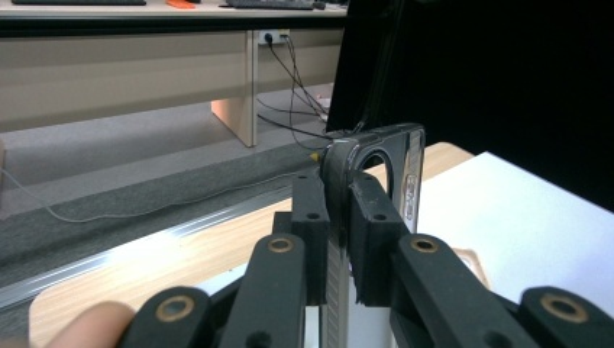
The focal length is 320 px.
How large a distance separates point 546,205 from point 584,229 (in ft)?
0.200

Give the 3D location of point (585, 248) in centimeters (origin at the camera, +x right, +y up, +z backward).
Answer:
(40.9, -10.9, -45.7)

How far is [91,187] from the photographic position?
4.839 ft

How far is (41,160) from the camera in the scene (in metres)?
1.612

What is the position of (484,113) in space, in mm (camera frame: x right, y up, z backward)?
(656, 223, -1154)

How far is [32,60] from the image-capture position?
111.8cm

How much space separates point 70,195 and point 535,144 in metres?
1.896

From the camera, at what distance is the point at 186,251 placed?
0.417m

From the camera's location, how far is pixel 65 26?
2.788 ft

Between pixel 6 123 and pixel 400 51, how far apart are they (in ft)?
5.256

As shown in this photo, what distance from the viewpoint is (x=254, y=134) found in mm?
1827

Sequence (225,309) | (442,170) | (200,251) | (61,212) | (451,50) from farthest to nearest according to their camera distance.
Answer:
(61,212) → (451,50) → (442,170) → (200,251) → (225,309)

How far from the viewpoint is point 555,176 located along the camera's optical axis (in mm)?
1018

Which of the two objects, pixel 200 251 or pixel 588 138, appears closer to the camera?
pixel 200 251

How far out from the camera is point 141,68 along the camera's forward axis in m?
1.332

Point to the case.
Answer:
(404, 170)

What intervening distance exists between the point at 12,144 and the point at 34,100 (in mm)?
785

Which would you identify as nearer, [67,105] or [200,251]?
[200,251]
